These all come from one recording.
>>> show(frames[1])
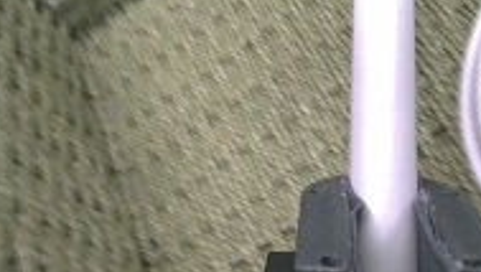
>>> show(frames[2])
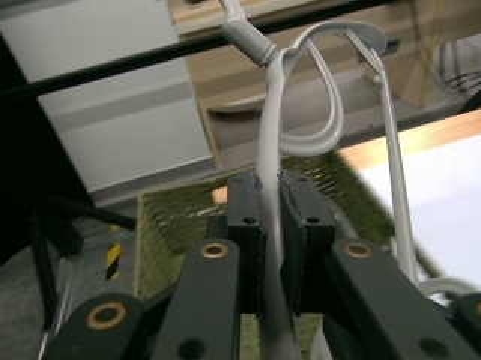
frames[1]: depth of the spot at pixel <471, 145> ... 17 cm
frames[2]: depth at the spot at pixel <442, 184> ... 49 cm
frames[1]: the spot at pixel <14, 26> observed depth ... 28 cm
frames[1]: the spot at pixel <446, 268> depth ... 8 cm
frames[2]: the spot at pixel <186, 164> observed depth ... 158 cm
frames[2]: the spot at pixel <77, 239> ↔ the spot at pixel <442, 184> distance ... 131 cm
